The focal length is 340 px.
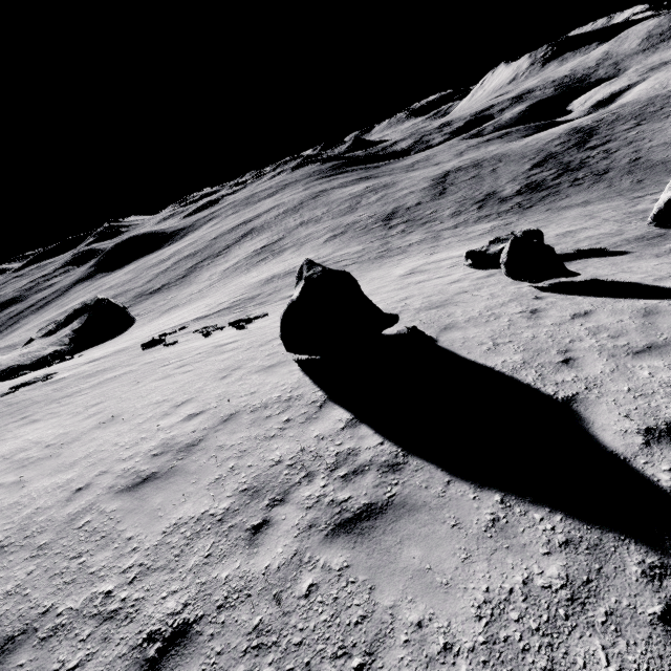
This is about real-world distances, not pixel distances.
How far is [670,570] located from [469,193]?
45.0 meters

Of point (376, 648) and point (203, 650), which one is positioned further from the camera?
point (203, 650)

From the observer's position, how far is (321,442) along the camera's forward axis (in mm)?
5691

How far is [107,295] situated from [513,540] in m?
93.1

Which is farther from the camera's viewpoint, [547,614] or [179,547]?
[179,547]

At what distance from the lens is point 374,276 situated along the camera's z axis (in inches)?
864

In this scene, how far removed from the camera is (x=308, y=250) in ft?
138

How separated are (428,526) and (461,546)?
1.32 ft

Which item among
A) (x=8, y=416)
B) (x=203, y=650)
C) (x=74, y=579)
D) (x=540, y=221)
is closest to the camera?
(x=203, y=650)

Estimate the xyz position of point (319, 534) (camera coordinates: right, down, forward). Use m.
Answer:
(-0.20, 2.44, 4.12)

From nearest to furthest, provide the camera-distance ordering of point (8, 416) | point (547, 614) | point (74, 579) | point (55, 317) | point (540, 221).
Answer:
1. point (547, 614)
2. point (74, 579)
3. point (8, 416)
4. point (540, 221)
5. point (55, 317)

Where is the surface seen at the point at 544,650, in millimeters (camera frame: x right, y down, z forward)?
(1707, 2571, 2738)

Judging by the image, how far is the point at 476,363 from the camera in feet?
22.3

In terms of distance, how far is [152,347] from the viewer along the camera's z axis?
18.9m

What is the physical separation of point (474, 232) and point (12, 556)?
103 feet

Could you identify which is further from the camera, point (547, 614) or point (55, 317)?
point (55, 317)

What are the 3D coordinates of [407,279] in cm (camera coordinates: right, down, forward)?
(395, -308, 1844)

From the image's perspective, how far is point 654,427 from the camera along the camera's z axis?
4.29 m

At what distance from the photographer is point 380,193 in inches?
2298

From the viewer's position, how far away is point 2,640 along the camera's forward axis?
3906mm

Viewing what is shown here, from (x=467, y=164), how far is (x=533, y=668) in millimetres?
63724

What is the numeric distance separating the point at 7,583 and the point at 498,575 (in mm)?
6365

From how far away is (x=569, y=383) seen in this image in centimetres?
553
